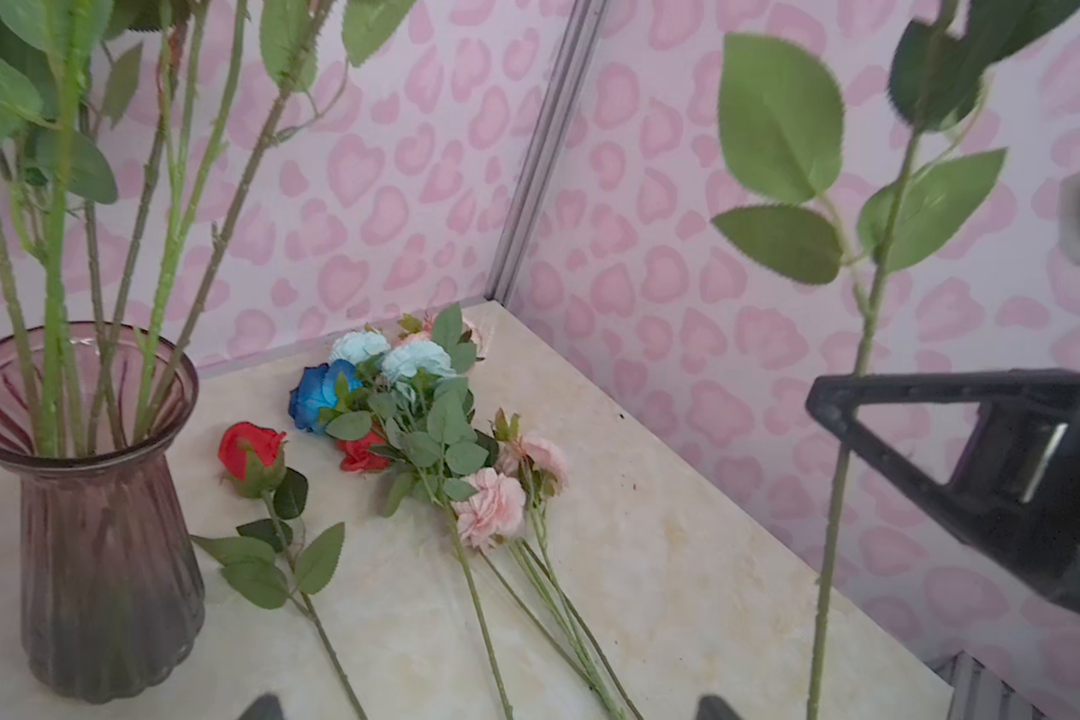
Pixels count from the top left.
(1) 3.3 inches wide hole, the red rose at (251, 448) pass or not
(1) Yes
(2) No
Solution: (1) Yes
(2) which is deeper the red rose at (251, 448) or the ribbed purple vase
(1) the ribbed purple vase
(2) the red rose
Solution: (2) the red rose
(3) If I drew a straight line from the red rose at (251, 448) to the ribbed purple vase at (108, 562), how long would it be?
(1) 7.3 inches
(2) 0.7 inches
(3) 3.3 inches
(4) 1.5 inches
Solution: (1) 7.3 inches
